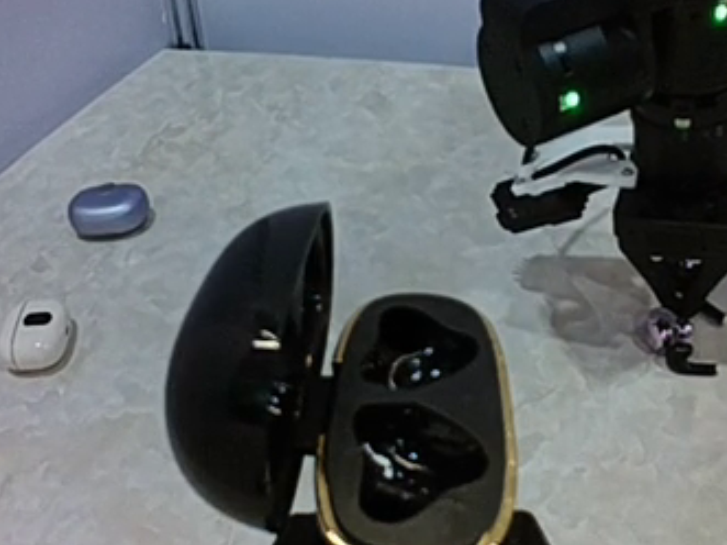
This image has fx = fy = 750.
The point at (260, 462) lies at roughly 77 mm from the camera.
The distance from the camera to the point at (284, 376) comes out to 83 mm.
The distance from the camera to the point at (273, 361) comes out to 82 mm.
